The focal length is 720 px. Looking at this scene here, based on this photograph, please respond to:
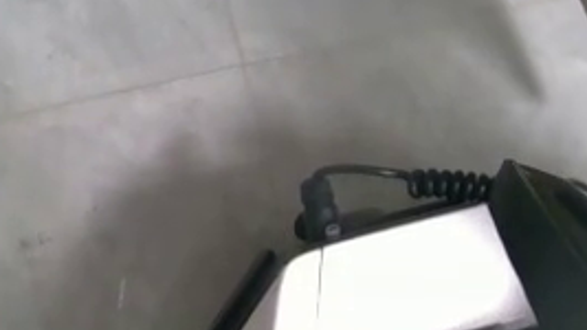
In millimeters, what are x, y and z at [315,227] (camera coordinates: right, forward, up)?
(15, 566, -49)

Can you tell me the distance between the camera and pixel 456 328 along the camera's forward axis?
55.6 centimetres

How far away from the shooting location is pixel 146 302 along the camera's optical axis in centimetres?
73.9

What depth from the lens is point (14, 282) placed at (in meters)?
0.705

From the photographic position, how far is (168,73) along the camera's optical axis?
30.12 inches

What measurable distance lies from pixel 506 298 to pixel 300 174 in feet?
0.950

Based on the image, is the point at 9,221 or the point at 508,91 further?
the point at 508,91

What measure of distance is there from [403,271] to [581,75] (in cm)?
46.4

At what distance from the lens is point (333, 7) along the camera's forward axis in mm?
821

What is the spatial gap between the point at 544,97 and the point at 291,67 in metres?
0.298

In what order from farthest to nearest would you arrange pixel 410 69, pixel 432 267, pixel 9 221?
pixel 410 69, pixel 9 221, pixel 432 267

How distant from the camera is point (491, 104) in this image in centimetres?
86.5

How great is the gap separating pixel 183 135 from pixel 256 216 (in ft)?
0.382

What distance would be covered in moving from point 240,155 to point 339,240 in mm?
259

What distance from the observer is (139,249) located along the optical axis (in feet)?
2.435

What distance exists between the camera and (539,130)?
879 millimetres

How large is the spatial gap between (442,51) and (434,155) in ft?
0.381

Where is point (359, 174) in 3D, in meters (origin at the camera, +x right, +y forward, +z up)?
(0.069, 0.813, -0.012)

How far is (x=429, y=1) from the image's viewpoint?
853 mm

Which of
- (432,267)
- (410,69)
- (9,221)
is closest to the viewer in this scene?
(432,267)

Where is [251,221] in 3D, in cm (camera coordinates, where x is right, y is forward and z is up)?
(-4.6, 77.7, -6.0)

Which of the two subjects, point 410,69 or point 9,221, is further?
point 410,69

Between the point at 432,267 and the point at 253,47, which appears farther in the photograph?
the point at 253,47
